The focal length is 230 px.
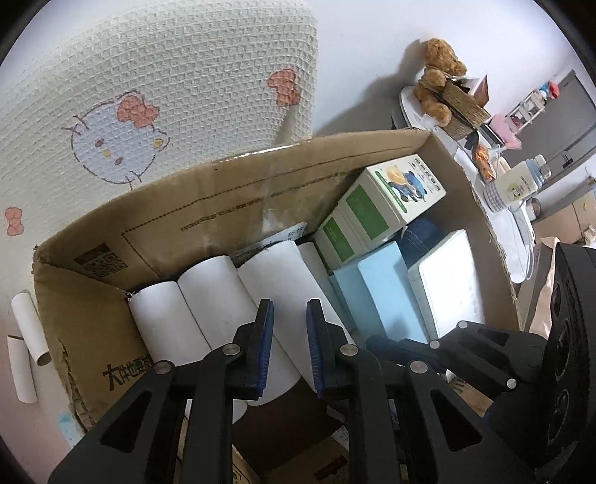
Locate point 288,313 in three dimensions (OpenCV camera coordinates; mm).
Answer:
(-3, 42, 145)

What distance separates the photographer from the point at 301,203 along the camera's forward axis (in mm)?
162

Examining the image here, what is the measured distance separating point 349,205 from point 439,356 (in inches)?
5.24

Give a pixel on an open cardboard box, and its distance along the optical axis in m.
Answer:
(223, 208), 0.116 m

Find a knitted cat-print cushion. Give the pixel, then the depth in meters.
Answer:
[167,74], 0.140 meters

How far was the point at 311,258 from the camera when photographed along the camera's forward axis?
0.746 ft

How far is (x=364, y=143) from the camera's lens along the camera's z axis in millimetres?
135

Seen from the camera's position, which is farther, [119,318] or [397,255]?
[397,255]

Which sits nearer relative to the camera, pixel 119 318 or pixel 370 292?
pixel 119 318

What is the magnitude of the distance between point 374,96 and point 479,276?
57.6 cm

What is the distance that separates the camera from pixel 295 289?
0.484 ft

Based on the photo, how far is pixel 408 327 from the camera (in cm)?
16.2

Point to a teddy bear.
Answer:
(439, 74)

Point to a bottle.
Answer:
[517, 182]

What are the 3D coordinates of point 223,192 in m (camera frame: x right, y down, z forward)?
(-0.034, -0.027, 0.105)

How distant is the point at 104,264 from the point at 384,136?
191 millimetres

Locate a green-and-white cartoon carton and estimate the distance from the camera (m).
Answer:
(395,193), 0.149 m

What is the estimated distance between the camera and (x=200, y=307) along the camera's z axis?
0.14 m

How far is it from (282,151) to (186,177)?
0.154 feet

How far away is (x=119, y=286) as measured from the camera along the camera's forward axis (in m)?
0.11

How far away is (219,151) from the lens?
283 millimetres

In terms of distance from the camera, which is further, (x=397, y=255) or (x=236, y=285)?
(x=397, y=255)

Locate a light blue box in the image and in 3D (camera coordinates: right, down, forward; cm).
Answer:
[383,290], at (6.8, 3.1, 16.2)
